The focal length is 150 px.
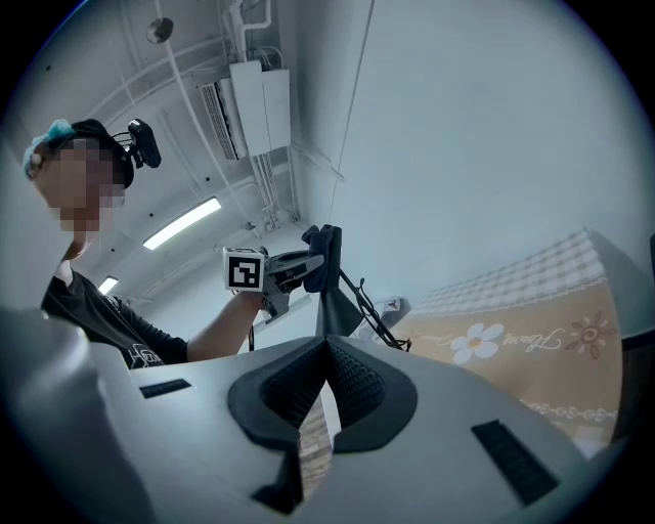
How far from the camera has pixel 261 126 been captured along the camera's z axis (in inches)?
47.45

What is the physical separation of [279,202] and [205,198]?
127.6 centimetres

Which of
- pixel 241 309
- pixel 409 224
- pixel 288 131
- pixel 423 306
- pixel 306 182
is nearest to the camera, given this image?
pixel 241 309

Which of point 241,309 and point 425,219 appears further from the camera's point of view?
point 425,219

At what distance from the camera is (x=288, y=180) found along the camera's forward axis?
2.450 m

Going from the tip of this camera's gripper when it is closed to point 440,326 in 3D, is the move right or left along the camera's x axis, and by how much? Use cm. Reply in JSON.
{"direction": "right", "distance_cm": 49.3}

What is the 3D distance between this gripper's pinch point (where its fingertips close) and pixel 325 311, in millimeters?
230

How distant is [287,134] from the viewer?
4.723 ft

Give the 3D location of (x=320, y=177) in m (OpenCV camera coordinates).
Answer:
(-0.072, -1.021, 1.782)

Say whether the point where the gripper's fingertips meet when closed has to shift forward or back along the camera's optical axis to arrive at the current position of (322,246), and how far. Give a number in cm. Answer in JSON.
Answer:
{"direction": "forward", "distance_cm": 21.8}

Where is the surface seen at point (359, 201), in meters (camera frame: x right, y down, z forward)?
(0.318, -0.566, 1.416)

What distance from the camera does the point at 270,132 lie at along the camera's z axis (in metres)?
1.316

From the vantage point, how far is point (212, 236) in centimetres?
252.5

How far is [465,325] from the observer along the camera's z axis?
1.390 ft

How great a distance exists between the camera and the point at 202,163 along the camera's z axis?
1540mm

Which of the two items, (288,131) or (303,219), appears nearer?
(288,131)

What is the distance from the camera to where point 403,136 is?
2.309ft

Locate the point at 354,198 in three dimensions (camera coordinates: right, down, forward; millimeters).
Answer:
(277, -614, 1459)

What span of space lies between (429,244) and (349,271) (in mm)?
1669

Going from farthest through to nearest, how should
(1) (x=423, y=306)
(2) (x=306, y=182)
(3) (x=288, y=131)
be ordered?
(2) (x=306, y=182)
(3) (x=288, y=131)
(1) (x=423, y=306)

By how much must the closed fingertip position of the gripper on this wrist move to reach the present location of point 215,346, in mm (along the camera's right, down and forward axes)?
(-207, 114, 130)

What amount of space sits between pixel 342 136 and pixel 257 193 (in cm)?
177.3

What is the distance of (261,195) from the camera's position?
2392 mm

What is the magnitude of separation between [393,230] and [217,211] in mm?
2601

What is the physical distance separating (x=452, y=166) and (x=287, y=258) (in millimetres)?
877

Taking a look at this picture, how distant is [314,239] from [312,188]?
2084 mm

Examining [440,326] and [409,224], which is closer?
[440,326]
